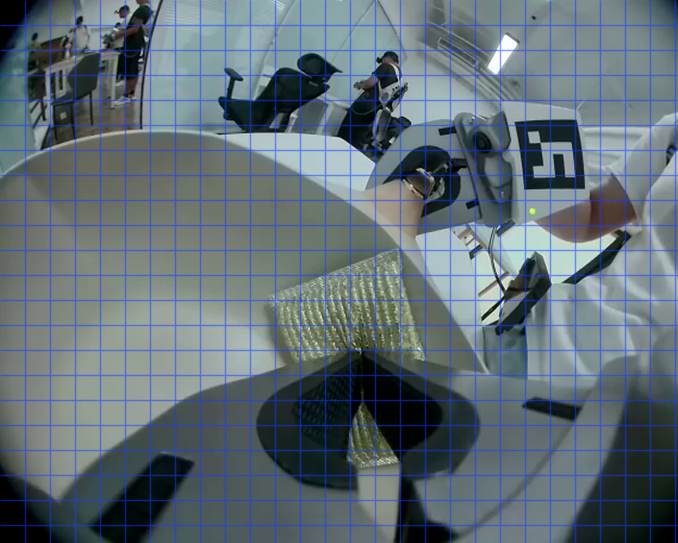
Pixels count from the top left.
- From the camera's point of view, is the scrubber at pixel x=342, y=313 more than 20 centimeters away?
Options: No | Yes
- No
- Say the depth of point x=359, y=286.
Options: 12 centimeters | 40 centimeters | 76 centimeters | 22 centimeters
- 12 centimeters
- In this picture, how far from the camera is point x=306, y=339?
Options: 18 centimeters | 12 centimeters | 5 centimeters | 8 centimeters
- 12 centimeters
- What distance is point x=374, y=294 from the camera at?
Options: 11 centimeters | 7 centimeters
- 11 centimeters
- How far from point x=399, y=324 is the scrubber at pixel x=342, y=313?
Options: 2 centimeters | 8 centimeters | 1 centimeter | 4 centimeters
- 4 centimeters
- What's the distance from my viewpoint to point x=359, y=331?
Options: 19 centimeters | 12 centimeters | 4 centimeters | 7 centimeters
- 12 centimeters
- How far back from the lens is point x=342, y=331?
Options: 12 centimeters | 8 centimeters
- 12 centimeters
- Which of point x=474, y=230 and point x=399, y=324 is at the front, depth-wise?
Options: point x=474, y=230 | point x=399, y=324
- point x=399, y=324
